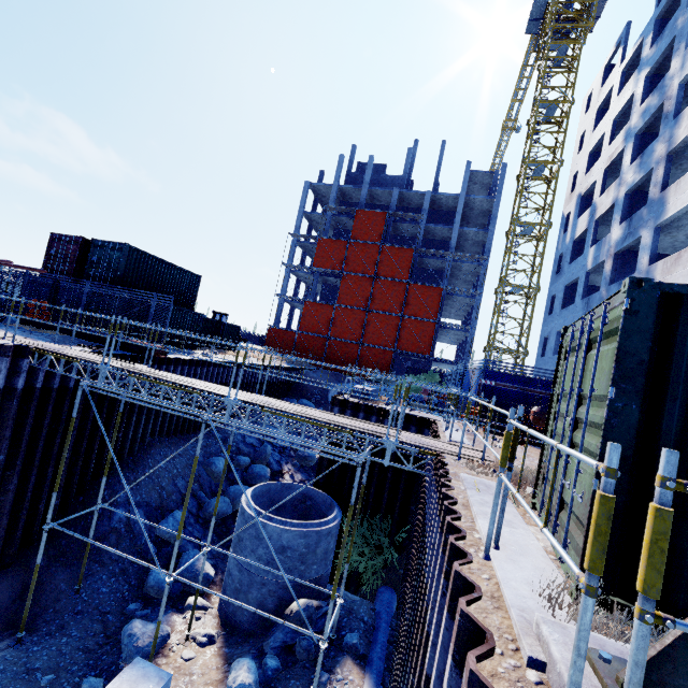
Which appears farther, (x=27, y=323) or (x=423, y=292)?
(x=423, y=292)

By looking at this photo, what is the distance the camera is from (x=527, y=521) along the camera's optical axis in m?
4.39

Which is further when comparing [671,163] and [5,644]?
[671,163]

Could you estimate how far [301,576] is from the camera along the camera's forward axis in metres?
10.2

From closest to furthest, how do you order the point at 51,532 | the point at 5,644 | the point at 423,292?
the point at 5,644
the point at 51,532
the point at 423,292

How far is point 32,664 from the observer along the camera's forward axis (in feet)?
28.5

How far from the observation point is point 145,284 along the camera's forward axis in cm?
1989

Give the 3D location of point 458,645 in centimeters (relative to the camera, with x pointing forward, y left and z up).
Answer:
(232, -77, -203)

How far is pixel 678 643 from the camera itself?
5.56ft

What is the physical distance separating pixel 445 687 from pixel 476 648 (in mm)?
647

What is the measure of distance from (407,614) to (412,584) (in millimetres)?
570

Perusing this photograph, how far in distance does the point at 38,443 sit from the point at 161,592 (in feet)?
20.3

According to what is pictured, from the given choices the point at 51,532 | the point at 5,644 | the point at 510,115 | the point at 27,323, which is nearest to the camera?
the point at 5,644

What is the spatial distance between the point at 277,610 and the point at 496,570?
964 cm

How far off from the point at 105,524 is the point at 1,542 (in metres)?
2.79

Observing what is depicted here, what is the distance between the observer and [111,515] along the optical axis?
41.9 ft

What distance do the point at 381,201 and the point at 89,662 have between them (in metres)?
48.1

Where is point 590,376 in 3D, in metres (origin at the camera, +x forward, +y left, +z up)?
(3.49, -2.50, -0.33)

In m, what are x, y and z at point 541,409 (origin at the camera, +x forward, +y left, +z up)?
(10.48, -6.01, -1.98)

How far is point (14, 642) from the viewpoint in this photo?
30.1ft

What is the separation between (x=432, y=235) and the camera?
44375 millimetres

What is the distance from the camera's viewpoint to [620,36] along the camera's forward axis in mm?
28219

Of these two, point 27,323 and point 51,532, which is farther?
point 27,323
